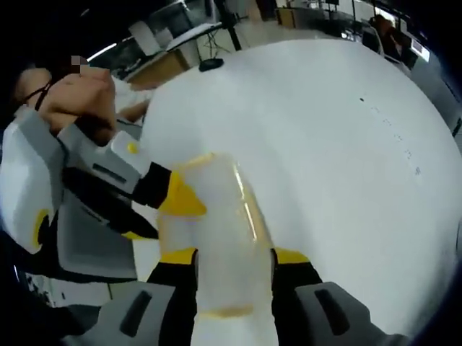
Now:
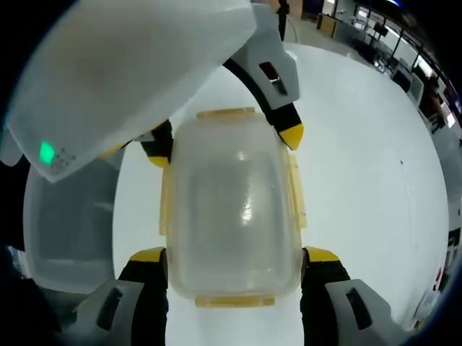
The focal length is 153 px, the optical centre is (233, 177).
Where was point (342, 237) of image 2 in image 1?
[305, 173]
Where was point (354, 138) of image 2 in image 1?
[300, 99]
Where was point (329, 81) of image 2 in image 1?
[274, 67]
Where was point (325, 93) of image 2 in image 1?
[269, 77]
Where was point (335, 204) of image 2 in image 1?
[288, 149]
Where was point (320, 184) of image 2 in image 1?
[270, 139]
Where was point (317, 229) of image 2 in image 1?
[276, 172]
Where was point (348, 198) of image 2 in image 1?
[301, 142]
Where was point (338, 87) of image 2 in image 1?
[283, 68]
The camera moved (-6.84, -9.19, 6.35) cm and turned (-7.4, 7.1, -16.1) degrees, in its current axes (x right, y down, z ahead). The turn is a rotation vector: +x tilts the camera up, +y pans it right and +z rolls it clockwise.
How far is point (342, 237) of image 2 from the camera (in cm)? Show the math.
In image 1: (305, 173)
Lens distortion: too large to triangulate
Estimated depth ≈ 16.2 cm
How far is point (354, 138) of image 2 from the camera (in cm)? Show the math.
In image 1: (300, 99)
Lens distortion: too large to triangulate
Estimated depth ≈ 21.2 cm
